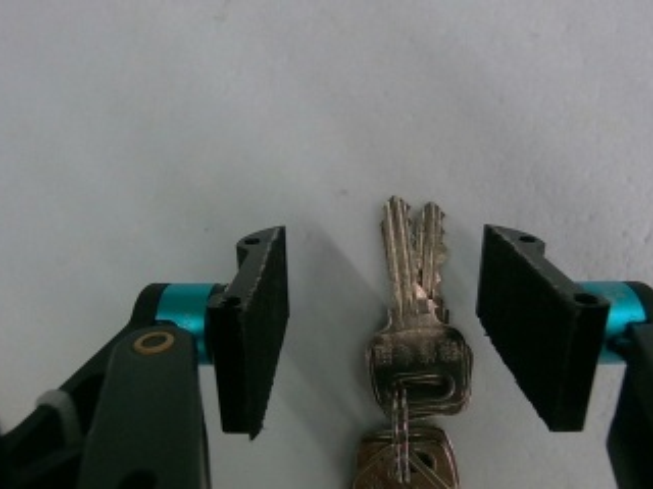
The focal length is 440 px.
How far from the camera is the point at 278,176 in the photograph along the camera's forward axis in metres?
0.120

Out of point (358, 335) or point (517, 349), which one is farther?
point (358, 335)

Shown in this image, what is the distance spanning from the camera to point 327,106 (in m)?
0.120

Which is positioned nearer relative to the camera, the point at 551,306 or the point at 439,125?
the point at 551,306

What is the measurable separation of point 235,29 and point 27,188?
7.5cm

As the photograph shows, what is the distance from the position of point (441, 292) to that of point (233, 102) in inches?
3.00

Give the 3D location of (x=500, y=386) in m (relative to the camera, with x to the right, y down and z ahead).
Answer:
(0.045, 0.036, 0.112)

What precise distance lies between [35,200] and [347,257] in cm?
9.1

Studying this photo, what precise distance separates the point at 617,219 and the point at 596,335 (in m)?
0.058

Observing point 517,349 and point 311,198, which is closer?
point 517,349

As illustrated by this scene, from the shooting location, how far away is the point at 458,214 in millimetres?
114

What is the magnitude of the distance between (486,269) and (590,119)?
0.054 meters

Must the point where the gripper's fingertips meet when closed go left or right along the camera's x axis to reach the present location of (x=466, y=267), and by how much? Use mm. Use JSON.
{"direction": "right", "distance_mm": 24}

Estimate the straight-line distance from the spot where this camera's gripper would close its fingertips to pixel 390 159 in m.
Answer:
0.032

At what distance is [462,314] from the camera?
0.369 feet

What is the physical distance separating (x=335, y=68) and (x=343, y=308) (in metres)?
0.065

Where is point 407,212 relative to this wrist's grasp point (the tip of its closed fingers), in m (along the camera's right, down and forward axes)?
(0.009, -0.017, 0.001)

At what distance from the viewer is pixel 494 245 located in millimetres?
87

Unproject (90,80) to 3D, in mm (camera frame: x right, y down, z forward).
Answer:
(-68, -47, 129)

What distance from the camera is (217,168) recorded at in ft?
0.402

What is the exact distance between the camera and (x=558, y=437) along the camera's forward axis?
0.360ft

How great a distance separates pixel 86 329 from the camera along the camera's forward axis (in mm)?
124

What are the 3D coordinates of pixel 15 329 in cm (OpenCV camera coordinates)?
(-8.8, 2.4, 12.6)

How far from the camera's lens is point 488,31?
11.6cm

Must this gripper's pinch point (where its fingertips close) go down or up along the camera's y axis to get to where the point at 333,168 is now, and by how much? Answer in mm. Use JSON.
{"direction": "up", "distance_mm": 29}
